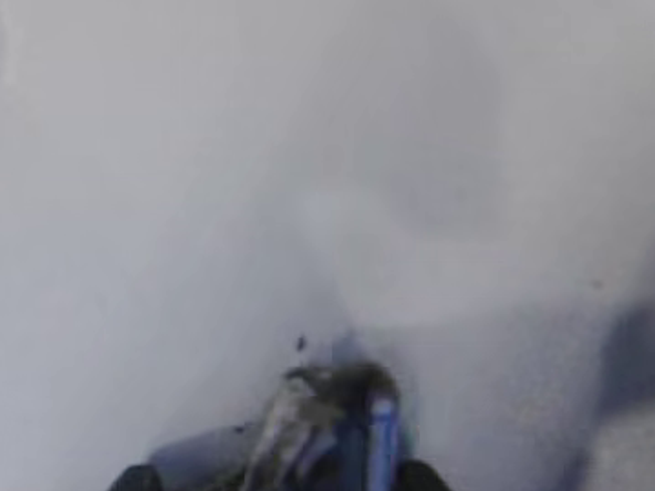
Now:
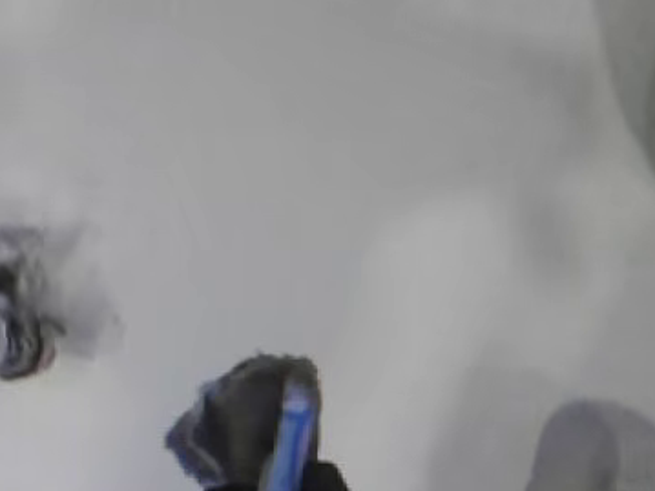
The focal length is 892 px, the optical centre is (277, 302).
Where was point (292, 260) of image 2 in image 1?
out of view
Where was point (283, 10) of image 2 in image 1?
out of view
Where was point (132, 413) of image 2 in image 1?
[30, 217]
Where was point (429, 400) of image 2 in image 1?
[628, 207]
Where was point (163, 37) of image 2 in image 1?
out of view
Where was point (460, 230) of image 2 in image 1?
out of view
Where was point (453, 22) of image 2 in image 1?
out of view
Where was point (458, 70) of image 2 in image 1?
out of view
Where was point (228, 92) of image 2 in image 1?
out of view
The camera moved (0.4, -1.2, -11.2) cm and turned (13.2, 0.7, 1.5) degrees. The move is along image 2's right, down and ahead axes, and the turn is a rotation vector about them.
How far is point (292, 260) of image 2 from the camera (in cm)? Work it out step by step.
Match in image 1: out of view, so can't triangulate
Estimated depth ≈ 22.2 cm
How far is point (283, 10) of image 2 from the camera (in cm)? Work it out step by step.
Match in image 1: out of view, so can't triangulate
Estimated depth ≈ 21.8 cm
